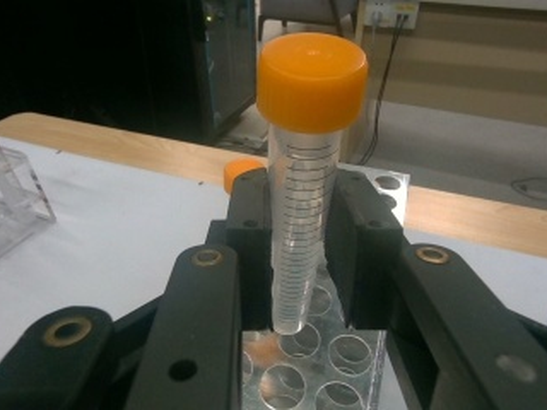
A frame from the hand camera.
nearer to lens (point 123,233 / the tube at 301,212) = The tube at 301,212.
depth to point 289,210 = 3.3 inches.
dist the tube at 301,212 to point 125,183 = 14.0 inches.
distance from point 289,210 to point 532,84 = 56.9 inches.
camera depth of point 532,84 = 47.1 inches.
